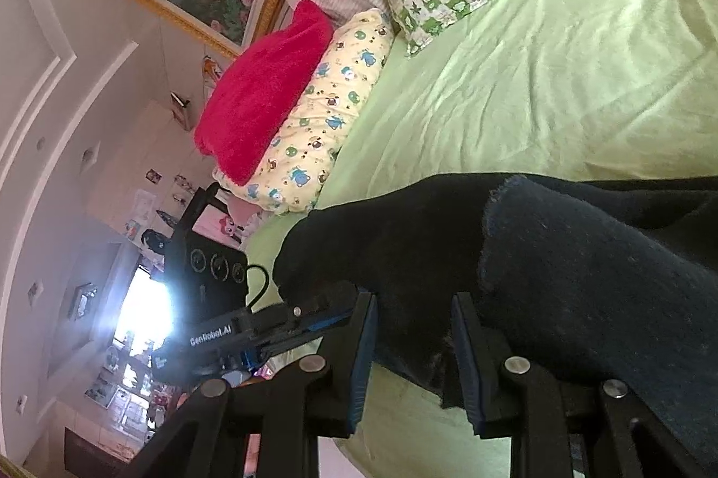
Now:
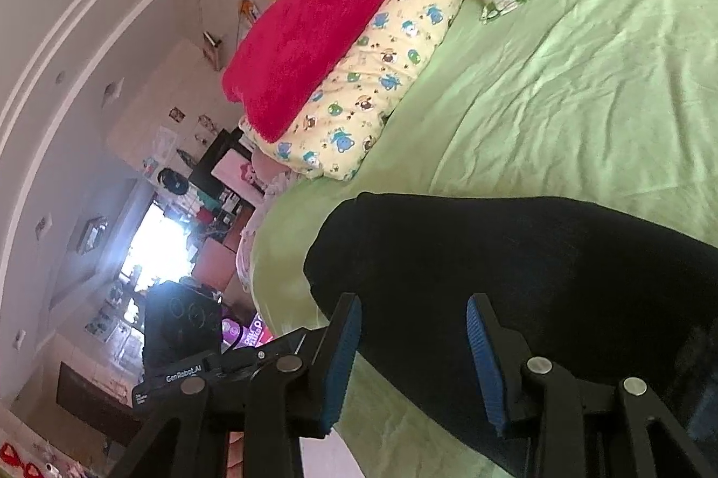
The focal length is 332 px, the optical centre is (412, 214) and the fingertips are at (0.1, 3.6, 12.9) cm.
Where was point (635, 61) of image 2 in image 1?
[506, 64]
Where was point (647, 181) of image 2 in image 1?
[505, 151]
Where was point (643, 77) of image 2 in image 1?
[510, 75]
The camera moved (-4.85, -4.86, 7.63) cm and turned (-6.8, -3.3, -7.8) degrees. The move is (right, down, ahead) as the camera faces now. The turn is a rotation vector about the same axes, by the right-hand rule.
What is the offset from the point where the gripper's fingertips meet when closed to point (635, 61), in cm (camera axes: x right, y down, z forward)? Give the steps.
In image 1: (506, 64)
Lens distortion: too large to triangulate
Depth ≈ 21.0 cm
Right of the camera ≈ 18.7 cm
Down from the camera ≈ -12.9 cm
From the fingertips = (right, down, depth) - fingertips = (18.7, -12.9, 21.0) - (0.1, 3.6, 12.9) = (18.6, -16.5, 8.1) cm
Would the fingertips close on that exact spot? no
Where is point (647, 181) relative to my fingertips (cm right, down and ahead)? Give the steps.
In image 1: (505, 151)
Lens distortion: too large to triangulate
Depth ≈ 16.7 cm
Right of the camera ≈ 14.5 cm
Down from the camera ≈ -2.1 cm
From the fingertips = (right, down, depth) - fingertips = (14.5, -2.1, 16.7) - (0.1, 3.6, 12.9) = (14.4, -5.7, 3.8) cm
Would the fingertips close on that exact spot? no
